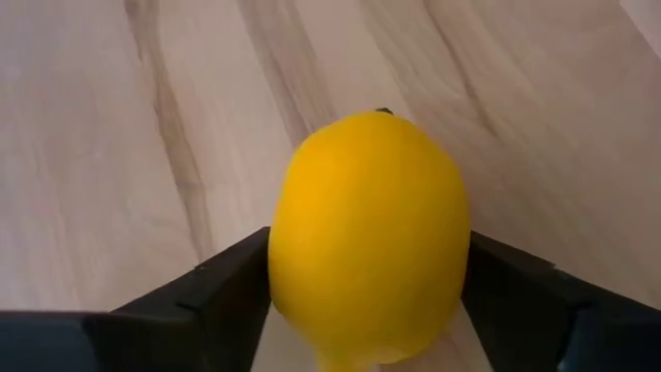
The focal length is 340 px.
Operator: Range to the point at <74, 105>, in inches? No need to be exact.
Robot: The camera is 6 inches from the point at <74, 105>.
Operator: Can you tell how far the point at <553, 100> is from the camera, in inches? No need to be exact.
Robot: Estimated at 5 inches.
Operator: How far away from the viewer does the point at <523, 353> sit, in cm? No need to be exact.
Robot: I'd say 7 centimeters.
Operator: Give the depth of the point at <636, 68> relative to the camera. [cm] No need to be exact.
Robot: Around 13 centimeters.
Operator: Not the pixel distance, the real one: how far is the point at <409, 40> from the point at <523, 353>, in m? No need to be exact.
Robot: It's about 0.11 meters.
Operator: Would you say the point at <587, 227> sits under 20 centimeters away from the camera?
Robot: yes
